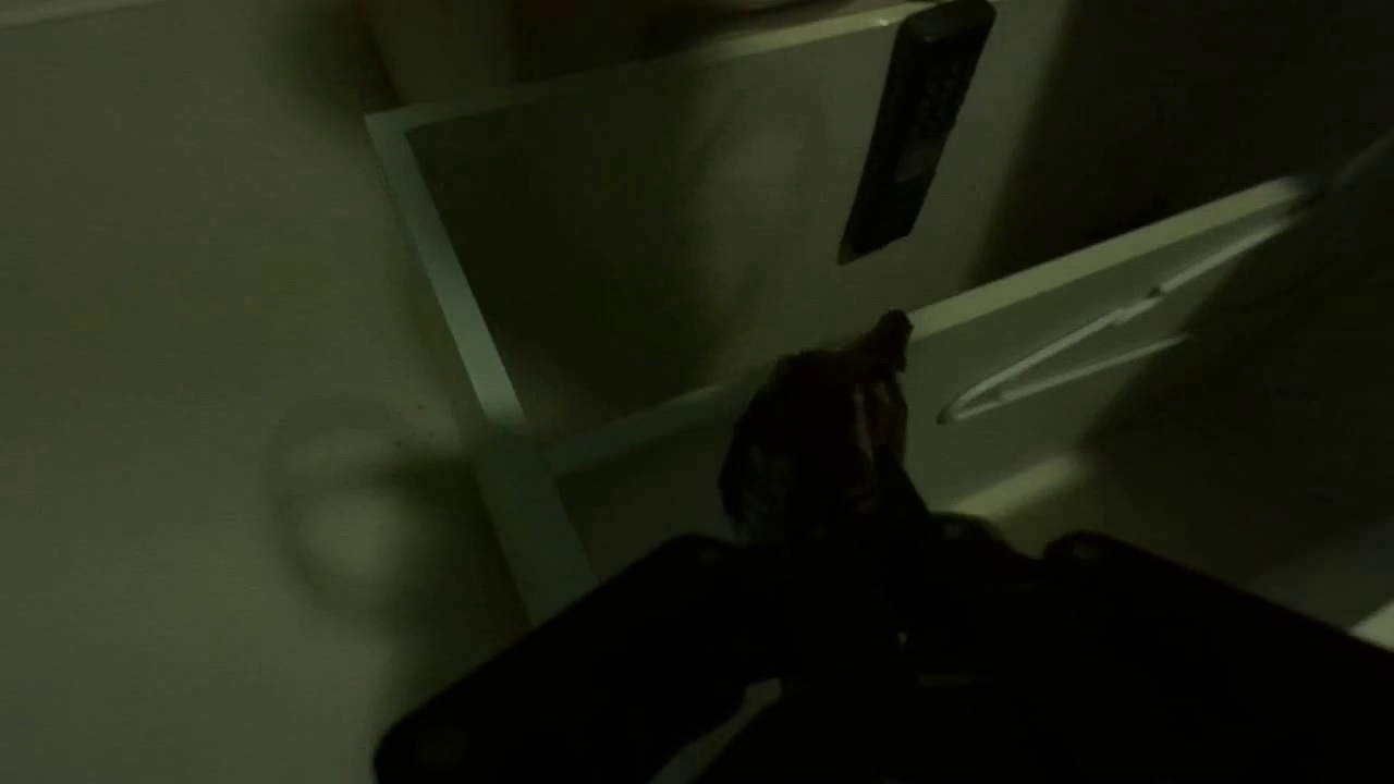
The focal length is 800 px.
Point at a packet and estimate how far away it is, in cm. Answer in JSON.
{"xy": [795, 446], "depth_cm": 15.2}
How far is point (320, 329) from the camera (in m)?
0.78
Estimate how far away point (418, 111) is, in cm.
36.7
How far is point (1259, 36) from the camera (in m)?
0.64
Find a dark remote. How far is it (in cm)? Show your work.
Location: (920, 131)
Edges: (875, 117), (946, 144)
Span in the image = √((946 − 875)² + (144 − 117)²) = 76 px
Real span ≈ 4.9 cm
Distance from the camera = focal length × real span / span in the image = 800 × 4.9 / 76 = 51.6 cm
